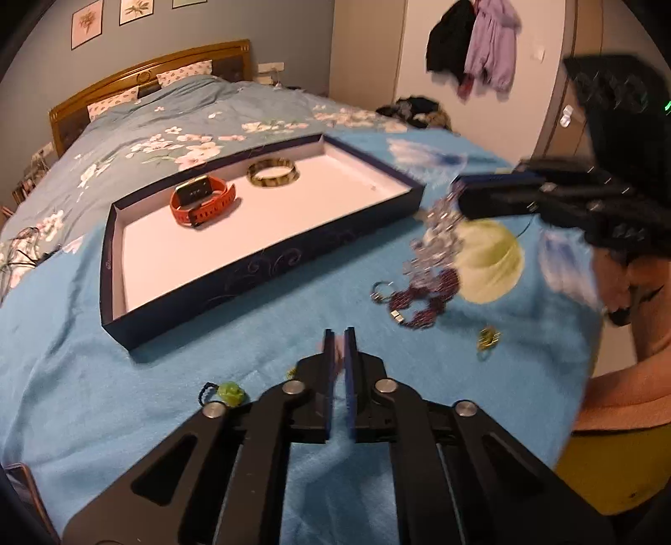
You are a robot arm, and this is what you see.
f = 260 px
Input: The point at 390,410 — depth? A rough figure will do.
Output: 7 cm.
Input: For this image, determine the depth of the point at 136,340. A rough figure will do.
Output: 13 cm.
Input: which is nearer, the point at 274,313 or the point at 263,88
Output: The point at 274,313.
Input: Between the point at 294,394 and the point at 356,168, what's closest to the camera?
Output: The point at 294,394.
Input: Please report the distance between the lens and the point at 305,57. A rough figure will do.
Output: 183 cm.
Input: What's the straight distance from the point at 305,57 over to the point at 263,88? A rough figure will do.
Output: 111 cm.
